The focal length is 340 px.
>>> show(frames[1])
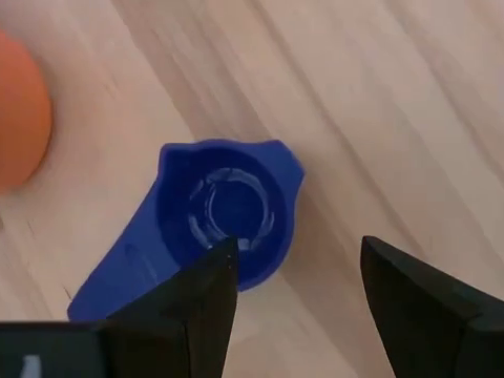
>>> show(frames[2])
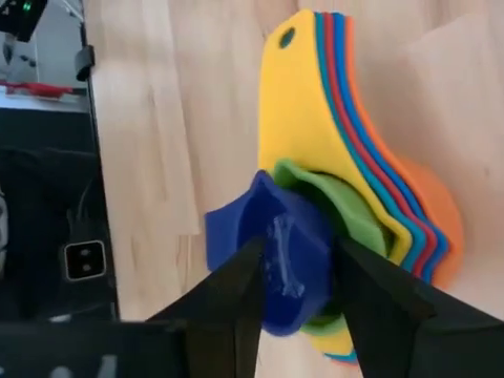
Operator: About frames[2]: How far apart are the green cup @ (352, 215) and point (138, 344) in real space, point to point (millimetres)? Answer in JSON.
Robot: {"result_mm": 85}
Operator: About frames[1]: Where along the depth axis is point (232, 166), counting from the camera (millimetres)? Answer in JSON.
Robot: {"result_mm": 131}
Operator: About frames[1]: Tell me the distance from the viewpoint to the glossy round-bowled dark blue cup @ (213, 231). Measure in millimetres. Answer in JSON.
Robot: {"result_mm": 141}
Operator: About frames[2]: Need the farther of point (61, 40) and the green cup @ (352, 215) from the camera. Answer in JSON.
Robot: {"result": "point (61, 40)"}
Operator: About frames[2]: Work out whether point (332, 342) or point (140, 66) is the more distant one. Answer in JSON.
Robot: {"result": "point (140, 66)"}
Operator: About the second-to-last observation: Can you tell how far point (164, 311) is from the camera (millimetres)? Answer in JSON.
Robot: {"result_mm": 61}
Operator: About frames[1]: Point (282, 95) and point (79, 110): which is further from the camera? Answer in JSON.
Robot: {"result": "point (79, 110)"}
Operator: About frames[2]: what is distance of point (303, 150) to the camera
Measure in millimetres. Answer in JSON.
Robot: {"result_mm": 132}
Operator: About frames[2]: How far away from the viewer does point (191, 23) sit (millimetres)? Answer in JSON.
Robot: {"result_mm": 292}
